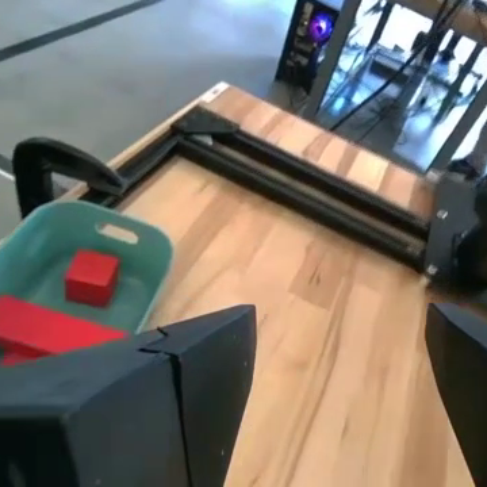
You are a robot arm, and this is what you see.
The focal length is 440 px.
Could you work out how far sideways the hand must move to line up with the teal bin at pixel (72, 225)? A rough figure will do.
For the teal bin at pixel (72, 225): 7in to the left.
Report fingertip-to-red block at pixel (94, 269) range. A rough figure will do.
Something like 11in.
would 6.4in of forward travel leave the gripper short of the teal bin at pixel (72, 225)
yes
